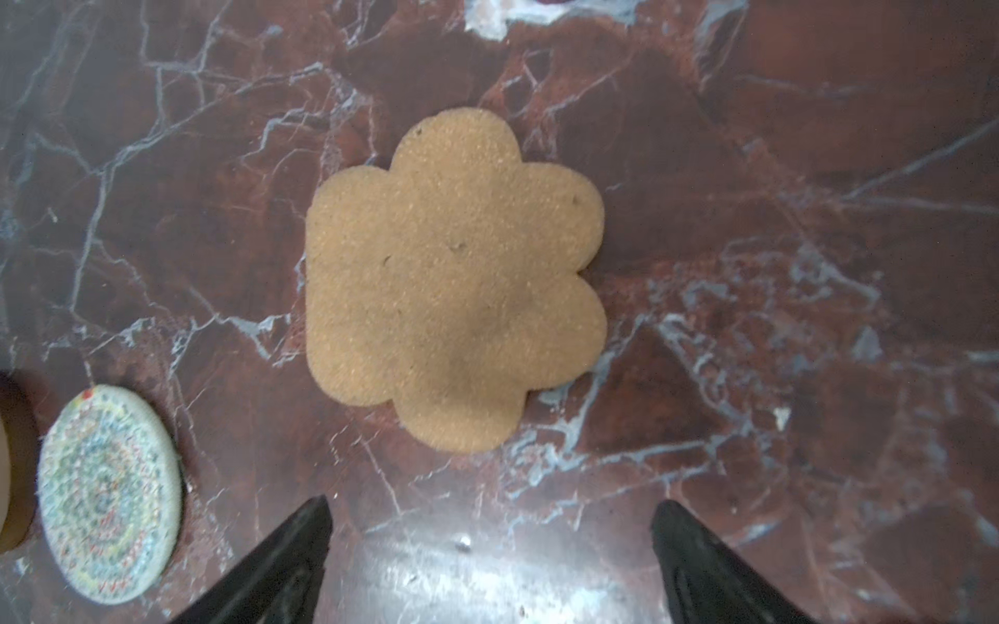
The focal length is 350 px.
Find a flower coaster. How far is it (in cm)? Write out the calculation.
Position in the image: (454, 286)
Opposite edges: (453, 110), (458, 451)
Size in the image = √((458 − 453)² + (451 − 110)²) = 341 px
Real size ≈ 11.9 cm
Distance from the camera = focal length × real size / size in the image = 350 × 11.9 / 341 = 12.2 cm
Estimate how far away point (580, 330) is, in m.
0.117
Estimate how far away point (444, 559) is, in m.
0.137
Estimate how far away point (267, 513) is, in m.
0.161
